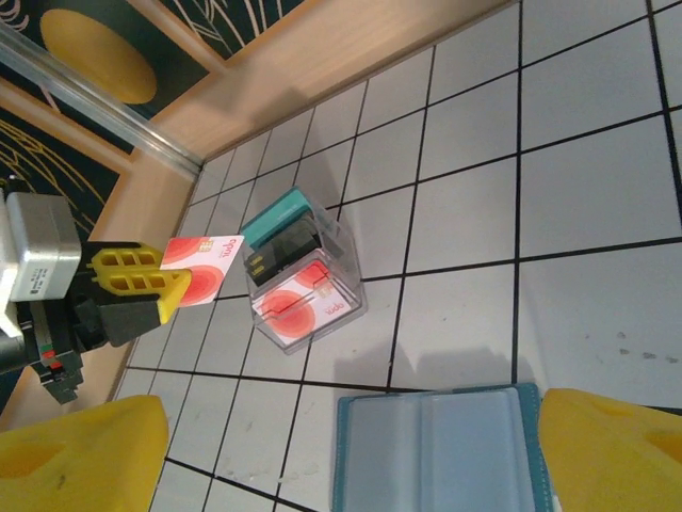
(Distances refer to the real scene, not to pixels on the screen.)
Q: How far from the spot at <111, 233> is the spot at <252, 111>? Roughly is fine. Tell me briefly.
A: About 13 in, straight-line.
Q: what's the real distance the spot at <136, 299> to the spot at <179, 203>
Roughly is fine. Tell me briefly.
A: Estimated: 26 in.
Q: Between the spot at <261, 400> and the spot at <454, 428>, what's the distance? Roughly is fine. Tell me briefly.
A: About 9 in, straight-line.
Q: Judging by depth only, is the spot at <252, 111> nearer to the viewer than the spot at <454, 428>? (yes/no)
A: No.
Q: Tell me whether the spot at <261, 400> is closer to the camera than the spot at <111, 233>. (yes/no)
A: Yes.
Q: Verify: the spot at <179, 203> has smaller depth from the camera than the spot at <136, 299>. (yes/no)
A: No.
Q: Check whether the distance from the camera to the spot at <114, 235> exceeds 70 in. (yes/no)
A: No.
